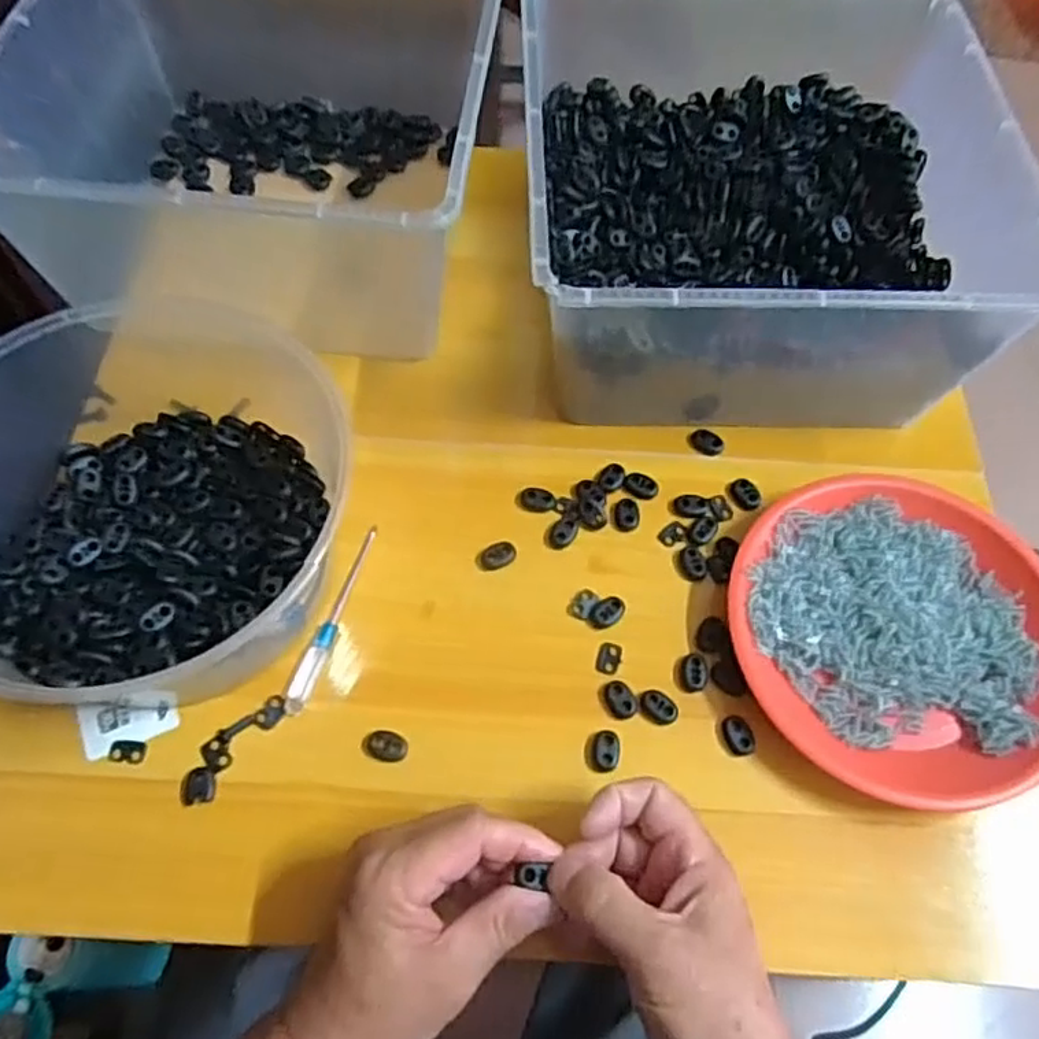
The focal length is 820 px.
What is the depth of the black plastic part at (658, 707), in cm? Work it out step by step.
Edges: (639, 708), (678, 708)
True size ≈ 2.2 cm
Apparent size = 678 - 639 = 39 px
Distance from the camera = focal length × true size / apparent size = 820 × 2.2 / 39 = 46.3 cm
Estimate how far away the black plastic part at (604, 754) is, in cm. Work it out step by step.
Edges: (605, 730), (605, 773)
True size ≈ 2.4 cm
Apparent size = 773 - 730 = 43 px
Distance from the camera = focal length × true size / apparent size = 820 × 2.4 / 43 = 45.8 cm
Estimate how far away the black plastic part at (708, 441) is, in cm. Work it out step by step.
Edges: (688, 442), (724, 442)
True size ≈ 2.4 cm
Apparent size = 724 - 688 = 36 px
Distance from the camera = focal length × true size / apparent size = 820 × 2.4 / 36 = 54.7 cm
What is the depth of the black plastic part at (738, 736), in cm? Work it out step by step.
Edges: (738, 715), (738, 757)
True size ≈ 2.3 cm
Apparent size = 757 - 715 = 42 px
Distance from the camera = focal length × true size / apparent size = 820 × 2.3 / 42 = 44.9 cm
